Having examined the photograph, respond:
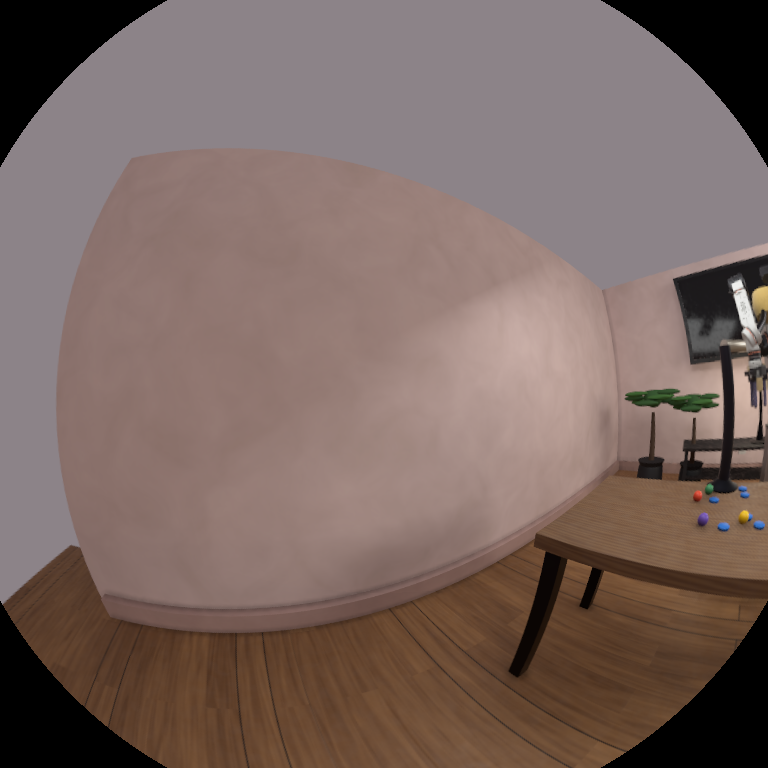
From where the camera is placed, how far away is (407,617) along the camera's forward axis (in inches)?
40.04

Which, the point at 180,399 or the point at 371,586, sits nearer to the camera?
the point at 180,399

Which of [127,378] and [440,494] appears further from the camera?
[440,494]

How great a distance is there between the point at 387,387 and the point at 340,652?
1330 millimetres

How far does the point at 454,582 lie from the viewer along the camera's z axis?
1292 mm

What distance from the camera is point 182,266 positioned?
2.933 ft

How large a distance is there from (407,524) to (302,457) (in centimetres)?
65.9

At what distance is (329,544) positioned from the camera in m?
1.083

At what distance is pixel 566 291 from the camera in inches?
88.67

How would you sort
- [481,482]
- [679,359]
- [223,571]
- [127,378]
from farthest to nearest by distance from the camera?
[679,359], [481,482], [223,571], [127,378]

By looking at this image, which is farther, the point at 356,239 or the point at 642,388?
the point at 642,388

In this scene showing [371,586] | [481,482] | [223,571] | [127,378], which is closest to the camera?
[127,378]

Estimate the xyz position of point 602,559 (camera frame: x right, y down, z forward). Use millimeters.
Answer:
(541, 435, 394)

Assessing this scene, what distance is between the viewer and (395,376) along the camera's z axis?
51.15 inches

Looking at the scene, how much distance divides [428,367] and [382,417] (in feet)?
1.212

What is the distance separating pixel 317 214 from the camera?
3.905ft

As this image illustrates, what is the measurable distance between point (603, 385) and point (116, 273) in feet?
14.550

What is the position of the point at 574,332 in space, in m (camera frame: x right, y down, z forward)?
(1.965, -0.531, 2.219)

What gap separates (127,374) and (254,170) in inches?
49.80

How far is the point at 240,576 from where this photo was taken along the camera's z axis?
882 mm

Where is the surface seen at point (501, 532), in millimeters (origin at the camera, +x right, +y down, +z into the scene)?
(834, 1054, 1556)

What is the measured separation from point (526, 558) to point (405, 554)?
0.953 metres

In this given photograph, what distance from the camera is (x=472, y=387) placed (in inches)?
59.33
